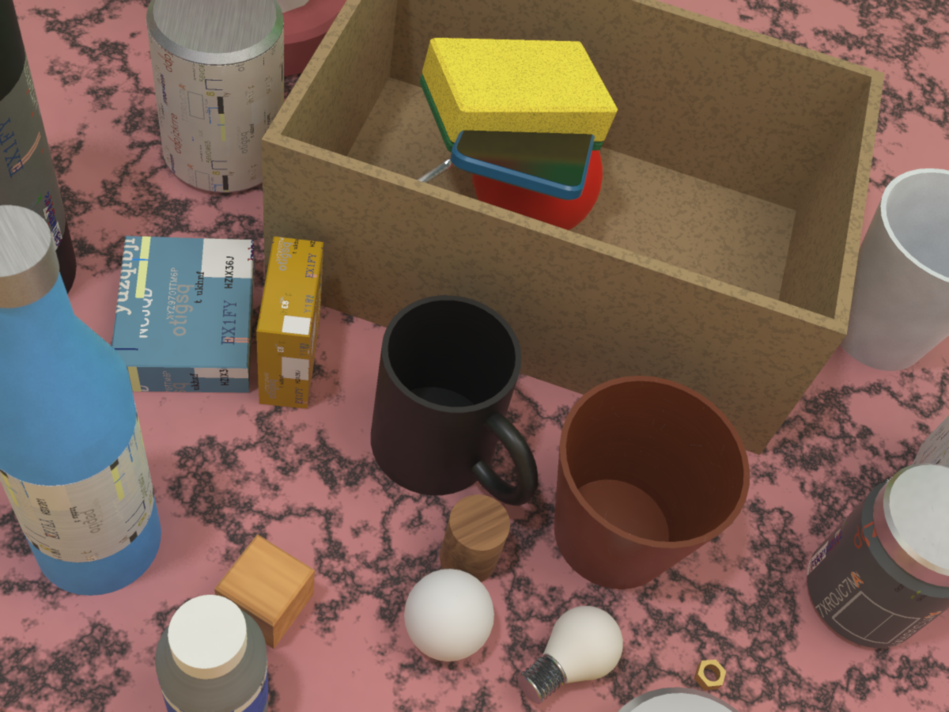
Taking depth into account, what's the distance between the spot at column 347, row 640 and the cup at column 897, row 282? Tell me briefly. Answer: Approximately 351 millimetres.
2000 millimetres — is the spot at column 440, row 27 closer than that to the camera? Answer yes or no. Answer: yes
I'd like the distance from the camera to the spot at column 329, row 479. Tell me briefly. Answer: Roughly 592 millimetres.
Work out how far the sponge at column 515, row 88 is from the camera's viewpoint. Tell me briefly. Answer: Estimated at 604 millimetres.
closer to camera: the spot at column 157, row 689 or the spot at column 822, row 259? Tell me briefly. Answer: That would be the spot at column 157, row 689.
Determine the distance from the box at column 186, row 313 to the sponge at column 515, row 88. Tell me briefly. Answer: Somewhere around 214 millimetres.
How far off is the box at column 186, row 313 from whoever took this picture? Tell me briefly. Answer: 606 millimetres or so.
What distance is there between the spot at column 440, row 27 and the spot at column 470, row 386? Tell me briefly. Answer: I get 247 millimetres.
